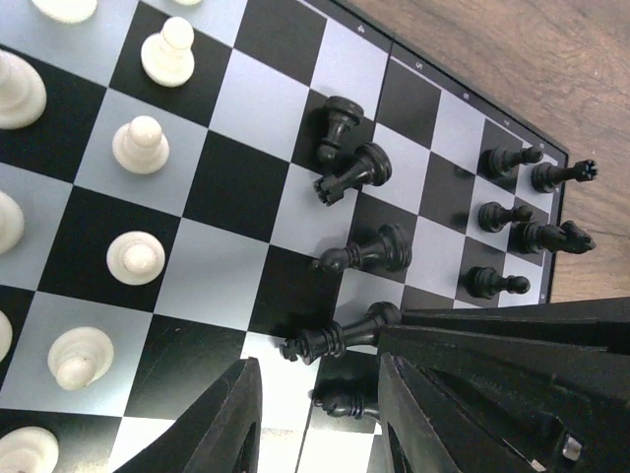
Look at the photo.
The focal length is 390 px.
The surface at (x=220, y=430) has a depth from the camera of 2.5 inches.
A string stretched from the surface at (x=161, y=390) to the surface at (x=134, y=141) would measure 3.0 inches.
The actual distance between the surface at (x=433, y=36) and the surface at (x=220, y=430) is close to 8.5 inches.
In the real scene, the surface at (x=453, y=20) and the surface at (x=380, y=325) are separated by 7.0 inches, point to point.
